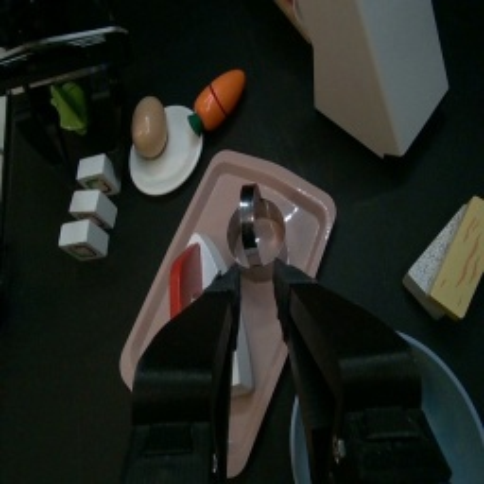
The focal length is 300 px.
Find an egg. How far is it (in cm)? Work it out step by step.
Location: (148, 125)
Opposite edges: (131, 128), (167, 128)
Apparent size = 167 - 131 = 36 px
Actual size: about 4.8 cm
Depth = focal length * actual size / apparent size = 300 * 4.8 / 36 = 40.0 cm
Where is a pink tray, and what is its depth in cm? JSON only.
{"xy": [303, 199], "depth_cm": 31.9}
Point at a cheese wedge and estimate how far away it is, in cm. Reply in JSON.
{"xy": [450, 259], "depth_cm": 23.8}
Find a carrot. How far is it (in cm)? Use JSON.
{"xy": [220, 89], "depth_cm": 38.9}
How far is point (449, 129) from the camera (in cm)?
31.6
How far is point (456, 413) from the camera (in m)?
0.20
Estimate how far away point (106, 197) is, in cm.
39.8
